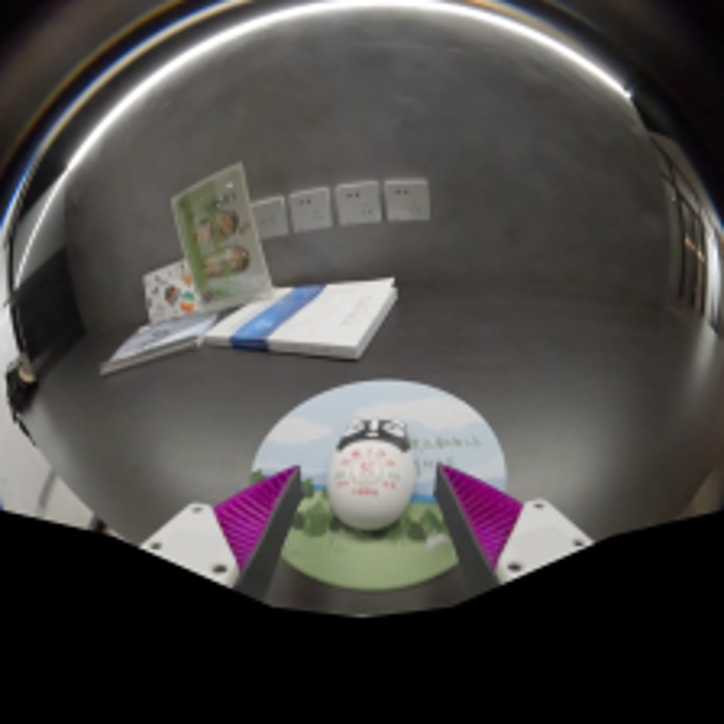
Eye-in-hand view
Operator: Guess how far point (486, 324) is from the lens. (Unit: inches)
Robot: ~16.5 inches
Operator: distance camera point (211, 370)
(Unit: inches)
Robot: ~15.5 inches
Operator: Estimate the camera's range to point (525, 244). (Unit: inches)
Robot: ~20.8 inches
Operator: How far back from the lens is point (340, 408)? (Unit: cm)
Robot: ~28.8 centimetres
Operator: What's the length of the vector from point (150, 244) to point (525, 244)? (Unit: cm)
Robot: ~100.0 centimetres
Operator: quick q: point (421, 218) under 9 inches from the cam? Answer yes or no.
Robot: no
